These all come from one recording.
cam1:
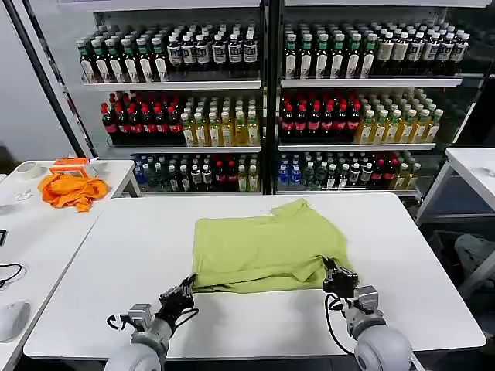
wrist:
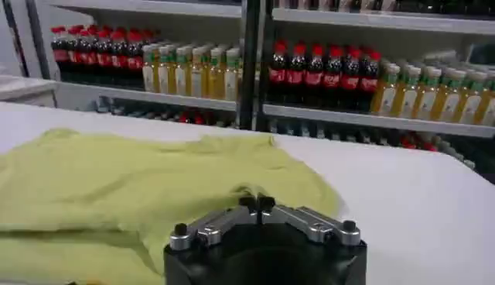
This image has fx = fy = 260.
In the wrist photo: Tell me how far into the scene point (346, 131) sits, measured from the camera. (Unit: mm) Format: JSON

{"answer_mm": 1235}

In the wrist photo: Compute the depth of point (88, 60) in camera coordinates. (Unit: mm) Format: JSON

{"answer_mm": 1112}

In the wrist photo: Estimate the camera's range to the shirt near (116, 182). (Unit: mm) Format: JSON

{"answer_mm": 355}

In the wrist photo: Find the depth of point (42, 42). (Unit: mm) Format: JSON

{"answer_mm": 1756}

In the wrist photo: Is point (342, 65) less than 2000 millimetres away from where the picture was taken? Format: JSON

{"answer": true}

